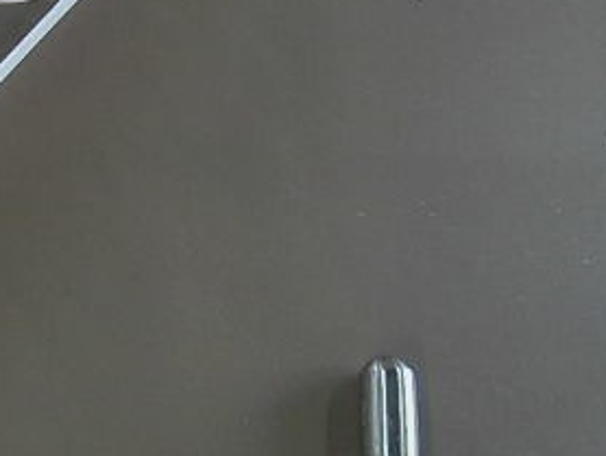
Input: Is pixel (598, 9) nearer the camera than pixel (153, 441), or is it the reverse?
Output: Pixel (153, 441).
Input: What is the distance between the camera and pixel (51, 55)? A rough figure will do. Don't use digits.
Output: Forty-six centimetres.
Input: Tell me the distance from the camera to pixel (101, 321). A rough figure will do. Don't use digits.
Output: Forty-three centimetres.
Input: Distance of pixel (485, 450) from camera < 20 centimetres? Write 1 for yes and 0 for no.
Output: 0
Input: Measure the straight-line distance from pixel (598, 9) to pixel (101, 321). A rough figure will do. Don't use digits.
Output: Thirty-one centimetres.
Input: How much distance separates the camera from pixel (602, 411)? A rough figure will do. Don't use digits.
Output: Forty-eight centimetres.
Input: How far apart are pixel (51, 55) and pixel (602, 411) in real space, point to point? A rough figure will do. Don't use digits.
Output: Thirty centimetres.
